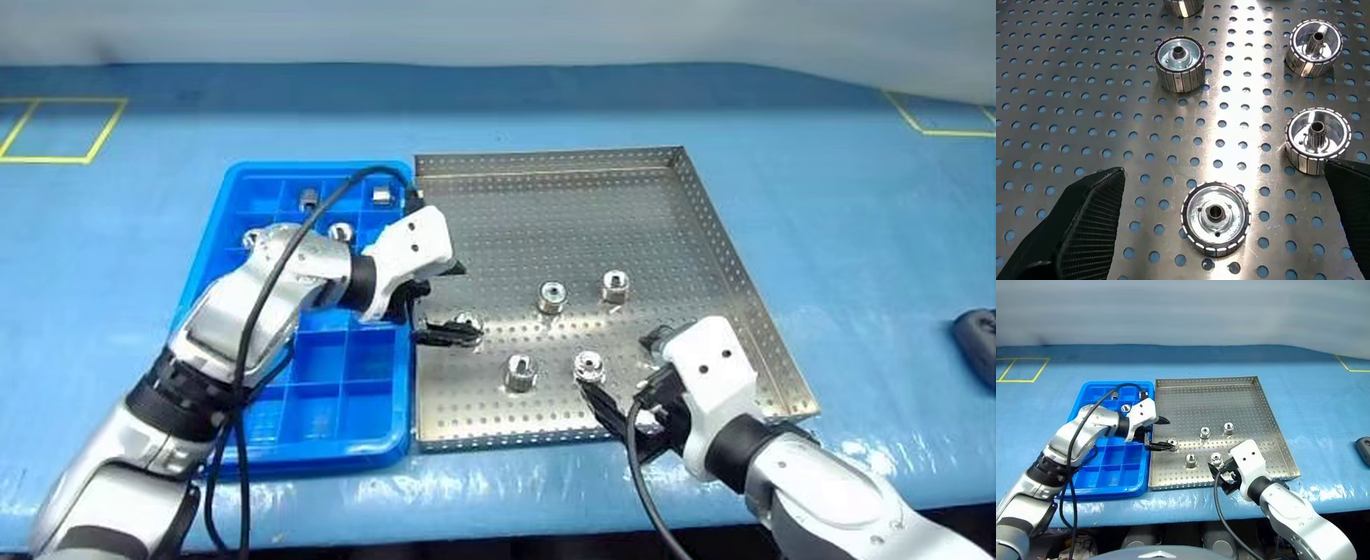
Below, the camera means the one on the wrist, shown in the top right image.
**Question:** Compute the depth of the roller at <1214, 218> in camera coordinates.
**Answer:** 0.174 m.

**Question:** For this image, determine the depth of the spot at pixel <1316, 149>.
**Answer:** 0.183 m.

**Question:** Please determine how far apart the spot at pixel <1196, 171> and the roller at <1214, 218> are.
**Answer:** 0.041 m.

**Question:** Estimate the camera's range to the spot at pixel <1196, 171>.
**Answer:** 0.206 m.

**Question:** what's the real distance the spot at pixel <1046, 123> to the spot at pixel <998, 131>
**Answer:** 0.037 m.

